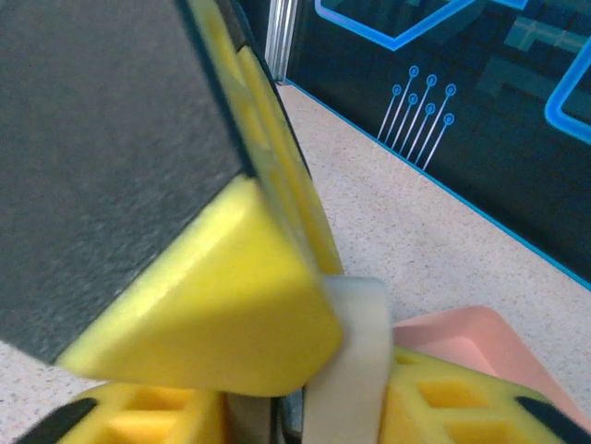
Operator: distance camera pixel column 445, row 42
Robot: 53.8 cm
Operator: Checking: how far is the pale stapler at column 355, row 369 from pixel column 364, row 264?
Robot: 35.7 cm
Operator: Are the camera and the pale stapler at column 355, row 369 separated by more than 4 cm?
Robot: Yes
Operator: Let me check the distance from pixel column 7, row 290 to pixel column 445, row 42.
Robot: 62.7 cm
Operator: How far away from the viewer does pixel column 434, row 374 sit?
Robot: 7.1 cm
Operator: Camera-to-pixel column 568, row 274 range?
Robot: 48.6 cm
